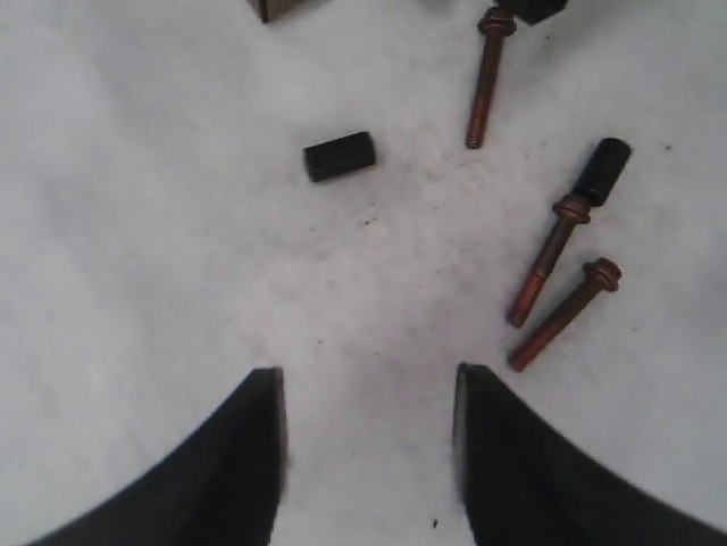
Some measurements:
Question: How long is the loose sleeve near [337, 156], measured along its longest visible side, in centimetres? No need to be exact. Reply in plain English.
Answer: The overall length of the loose sleeve near [337, 156] works out to 4 cm.

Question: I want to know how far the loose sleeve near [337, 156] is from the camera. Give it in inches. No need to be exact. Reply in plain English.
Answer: The range from the camera to the loose sleeve near [337, 156] is 11 in.

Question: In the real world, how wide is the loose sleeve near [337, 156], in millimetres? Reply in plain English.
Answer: For the loose sleeve near [337, 156], the width is 18 mm.

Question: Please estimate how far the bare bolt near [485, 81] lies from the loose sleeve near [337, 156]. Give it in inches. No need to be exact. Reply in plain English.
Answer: The real-world distance between the bare bolt near [485, 81] and the loose sleeve near [337, 156] is approximately 4 in.

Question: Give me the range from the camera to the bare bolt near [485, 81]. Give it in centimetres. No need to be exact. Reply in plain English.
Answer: From the lens, the bare bolt near [485, 81] is about 30 cm away.

